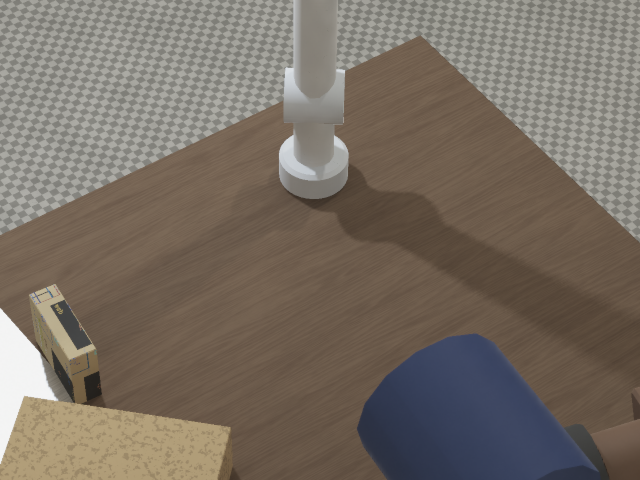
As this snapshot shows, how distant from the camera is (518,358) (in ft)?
5.960

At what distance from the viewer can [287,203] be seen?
194.3cm

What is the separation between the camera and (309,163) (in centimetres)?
192.6

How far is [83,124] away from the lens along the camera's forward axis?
291.8 centimetres

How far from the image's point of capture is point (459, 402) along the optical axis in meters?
1.199

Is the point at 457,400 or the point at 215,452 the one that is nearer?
the point at 457,400

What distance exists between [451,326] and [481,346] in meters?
0.602

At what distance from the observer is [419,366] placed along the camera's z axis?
1.220 metres

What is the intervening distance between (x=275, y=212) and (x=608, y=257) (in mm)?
333

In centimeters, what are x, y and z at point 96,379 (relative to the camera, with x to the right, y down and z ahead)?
(-20.4, 12.7, 176.1)

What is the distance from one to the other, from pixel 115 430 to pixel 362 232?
1.202ft

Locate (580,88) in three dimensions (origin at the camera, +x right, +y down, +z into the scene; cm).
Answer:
(40.2, -23.4, 298.1)

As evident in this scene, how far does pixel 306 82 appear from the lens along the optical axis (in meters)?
1.843

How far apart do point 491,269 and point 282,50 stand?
120.9 centimetres

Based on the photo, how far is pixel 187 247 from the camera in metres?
1.903

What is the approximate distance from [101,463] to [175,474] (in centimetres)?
6.5

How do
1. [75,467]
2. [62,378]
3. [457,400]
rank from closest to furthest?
[457,400] < [75,467] < [62,378]

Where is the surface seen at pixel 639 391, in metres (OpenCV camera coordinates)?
(0.241, 0.114, 1.458)

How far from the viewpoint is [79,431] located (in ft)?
5.518

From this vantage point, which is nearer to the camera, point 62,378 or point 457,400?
point 457,400

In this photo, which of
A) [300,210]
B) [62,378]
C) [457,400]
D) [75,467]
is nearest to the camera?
[457,400]

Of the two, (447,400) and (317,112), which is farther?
(317,112)

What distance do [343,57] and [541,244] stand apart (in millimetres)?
1162
